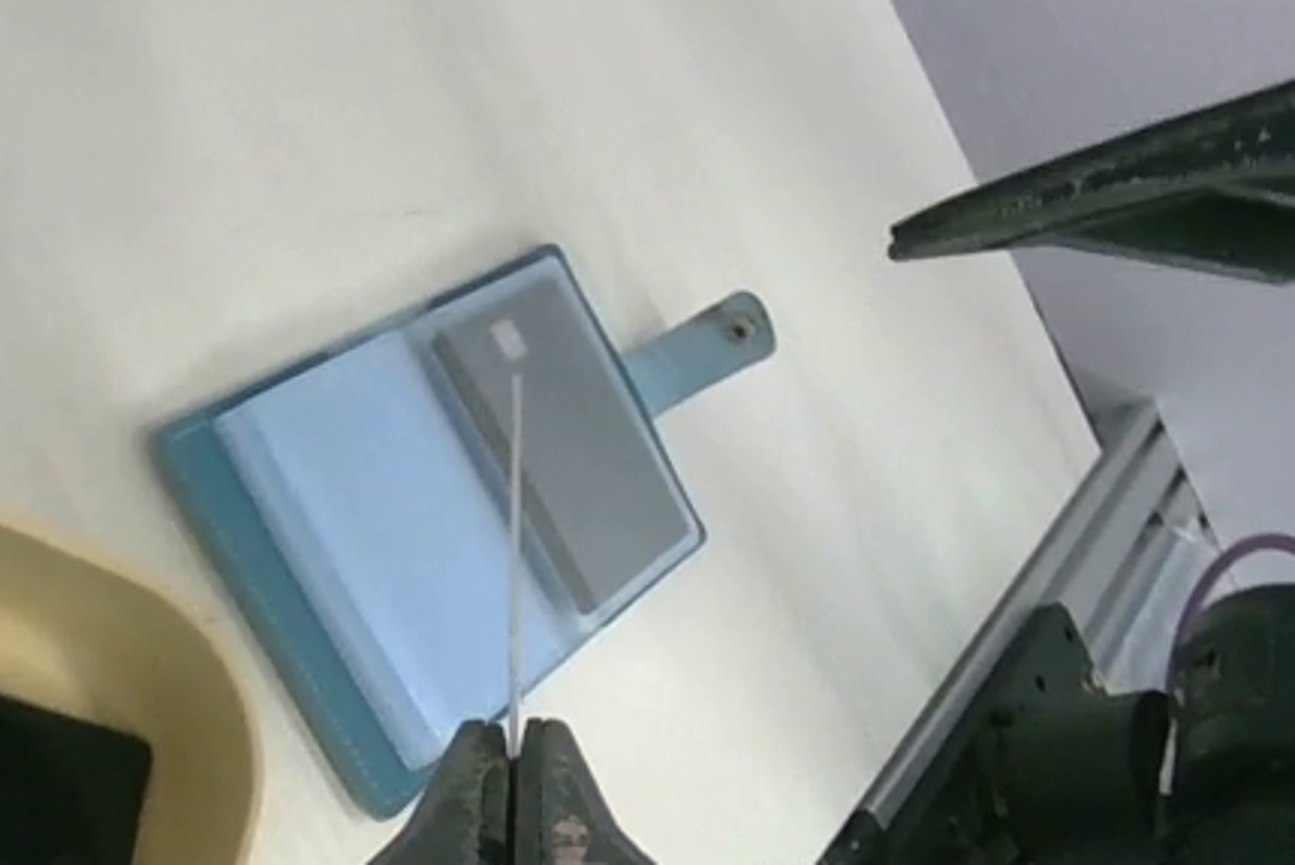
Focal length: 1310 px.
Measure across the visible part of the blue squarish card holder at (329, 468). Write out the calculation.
Actual size ≈ 9.8 cm
Edge pixels: (413, 311), (600, 628)
Size in pixels = √((600 - 413)² + (628 - 311)²) = 368 px
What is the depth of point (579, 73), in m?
0.426
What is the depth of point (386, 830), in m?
0.310
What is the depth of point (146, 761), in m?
0.261
